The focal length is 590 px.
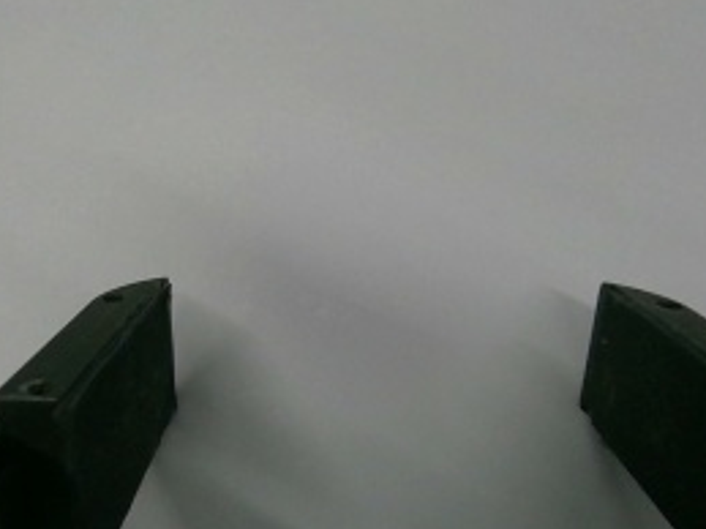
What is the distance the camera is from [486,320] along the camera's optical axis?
116 mm

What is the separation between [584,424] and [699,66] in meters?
0.102

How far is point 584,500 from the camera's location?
100 millimetres

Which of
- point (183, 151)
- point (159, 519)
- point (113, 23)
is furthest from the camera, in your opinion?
point (113, 23)

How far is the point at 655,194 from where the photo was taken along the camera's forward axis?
133mm

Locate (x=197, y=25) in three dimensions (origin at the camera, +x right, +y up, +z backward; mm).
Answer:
(-41, 63, -155)

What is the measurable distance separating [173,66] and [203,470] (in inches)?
3.91

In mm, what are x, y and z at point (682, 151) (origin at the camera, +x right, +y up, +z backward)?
(75, 26, -139)

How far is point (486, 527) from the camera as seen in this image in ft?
0.318

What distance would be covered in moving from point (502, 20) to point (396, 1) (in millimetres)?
29

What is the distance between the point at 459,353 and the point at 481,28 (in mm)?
92

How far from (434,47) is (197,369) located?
0.331ft

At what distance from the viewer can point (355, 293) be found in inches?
4.61

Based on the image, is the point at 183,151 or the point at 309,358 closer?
the point at 309,358

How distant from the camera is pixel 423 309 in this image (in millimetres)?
116

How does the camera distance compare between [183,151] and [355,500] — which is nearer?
[355,500]

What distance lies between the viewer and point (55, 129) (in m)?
0.135

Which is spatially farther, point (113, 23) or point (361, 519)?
point (113, 23)

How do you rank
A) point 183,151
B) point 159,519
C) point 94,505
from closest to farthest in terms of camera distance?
point 94,505
point 159,519
point 183,151

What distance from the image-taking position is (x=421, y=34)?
0.156 m

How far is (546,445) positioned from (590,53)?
0.103 m

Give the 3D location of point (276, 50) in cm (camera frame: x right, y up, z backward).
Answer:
(-2.0, 5.5, -15.1)

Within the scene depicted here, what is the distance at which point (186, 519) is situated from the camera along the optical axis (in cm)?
9.5
